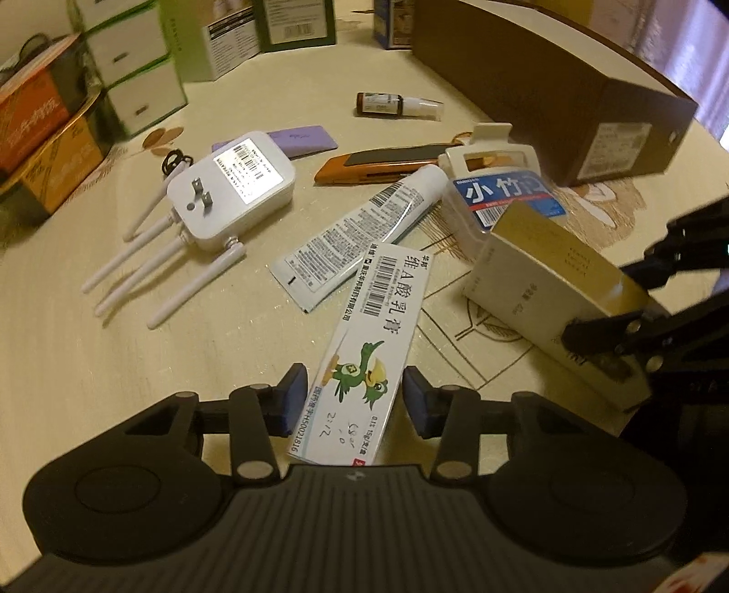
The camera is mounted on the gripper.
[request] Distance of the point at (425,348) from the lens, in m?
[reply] Somewhere near 0.186 m.
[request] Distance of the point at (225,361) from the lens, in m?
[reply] Somewhere near 0.186 m.
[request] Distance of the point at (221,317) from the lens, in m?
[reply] Somewhere near 0.202 m.
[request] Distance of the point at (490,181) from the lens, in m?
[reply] Somewhere near 0.216 m.
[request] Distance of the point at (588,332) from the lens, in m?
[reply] Somewhere near 0.135 m.
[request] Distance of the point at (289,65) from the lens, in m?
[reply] Somewhere near 0.415 m.
